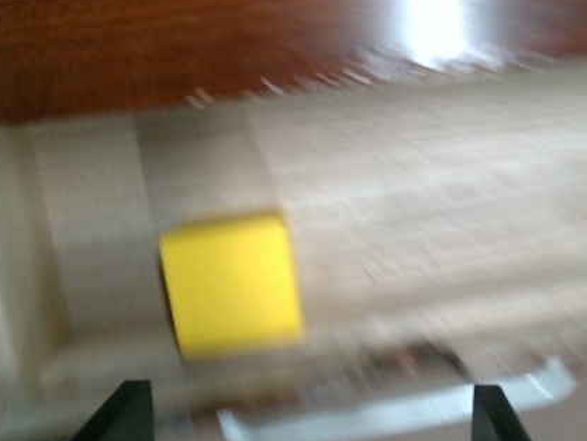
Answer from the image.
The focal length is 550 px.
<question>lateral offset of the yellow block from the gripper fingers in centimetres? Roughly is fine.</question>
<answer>left by 4 cm</answer>
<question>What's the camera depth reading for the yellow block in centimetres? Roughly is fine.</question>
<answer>22 cm</answer>
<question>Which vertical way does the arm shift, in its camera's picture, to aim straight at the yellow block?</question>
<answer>up</answer>
